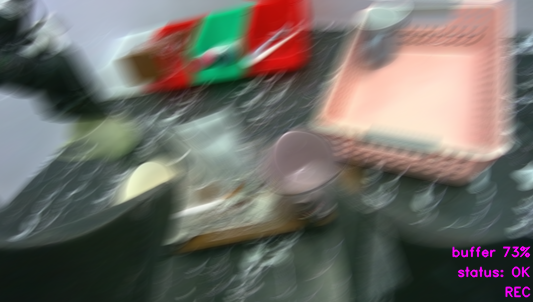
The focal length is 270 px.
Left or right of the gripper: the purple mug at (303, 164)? right
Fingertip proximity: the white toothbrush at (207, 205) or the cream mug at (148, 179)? the white toothbrush
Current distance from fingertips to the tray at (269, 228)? 22.9 centimeters
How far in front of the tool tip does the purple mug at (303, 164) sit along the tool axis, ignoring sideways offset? 14.8 centimeters
